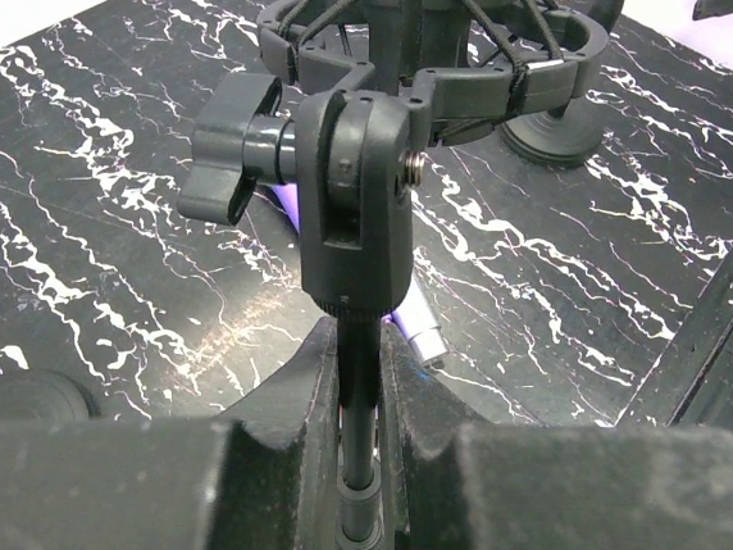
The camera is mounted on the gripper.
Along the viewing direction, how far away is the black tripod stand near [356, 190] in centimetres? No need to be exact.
8 centimetres, roughly.
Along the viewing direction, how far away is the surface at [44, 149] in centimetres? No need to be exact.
48 centimetres, roughly.
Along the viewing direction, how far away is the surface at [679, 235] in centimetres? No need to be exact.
47 centimetres, roughly.
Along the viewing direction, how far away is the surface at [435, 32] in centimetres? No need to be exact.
12 centimetres, roughly.
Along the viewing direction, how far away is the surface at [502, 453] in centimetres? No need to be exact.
3 centimetres, roughly.
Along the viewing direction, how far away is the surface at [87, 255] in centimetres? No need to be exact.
42 centimetres, roughly.
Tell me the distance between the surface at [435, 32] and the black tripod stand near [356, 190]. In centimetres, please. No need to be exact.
roughly 7 centimetres
